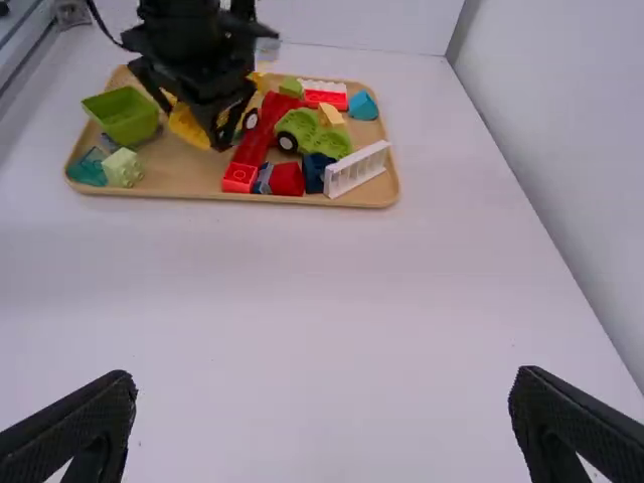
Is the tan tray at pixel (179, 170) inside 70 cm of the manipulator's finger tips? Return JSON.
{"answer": true}
